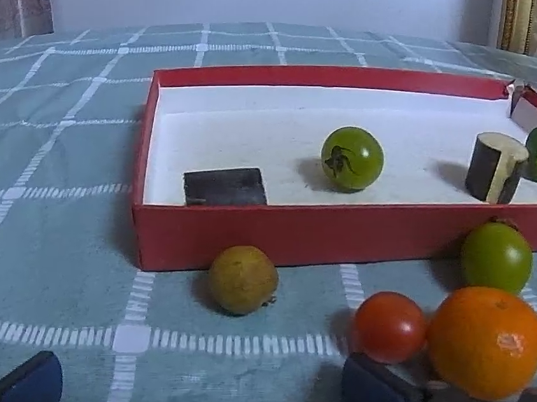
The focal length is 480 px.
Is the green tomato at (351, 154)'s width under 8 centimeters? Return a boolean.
true
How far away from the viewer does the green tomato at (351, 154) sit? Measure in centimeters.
Close to 23.2 centimeters.
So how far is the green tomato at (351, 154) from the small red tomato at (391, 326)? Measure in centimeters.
About 11.1 centimeters apart.
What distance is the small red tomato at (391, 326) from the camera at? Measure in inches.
Looks like 5.9 inches.
